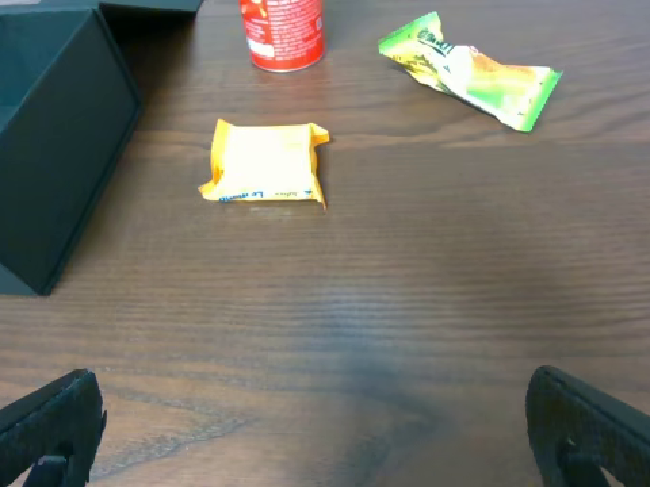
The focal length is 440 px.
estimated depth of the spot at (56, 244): 25.4 cm
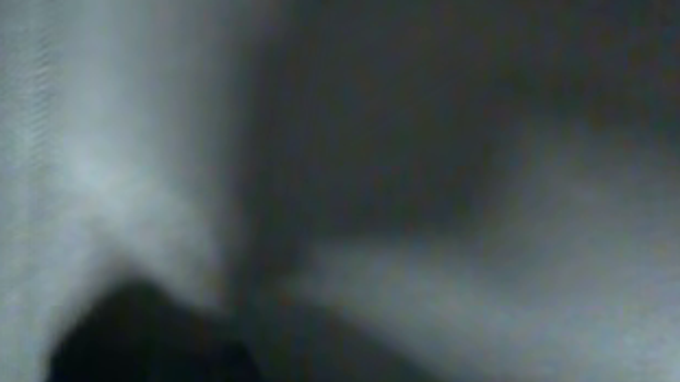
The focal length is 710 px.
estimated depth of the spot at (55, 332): 11.7 cm
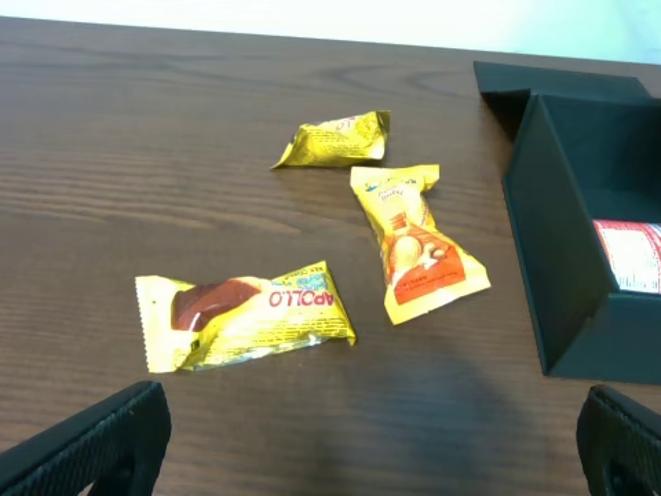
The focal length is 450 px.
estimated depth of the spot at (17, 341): 26.3 cm
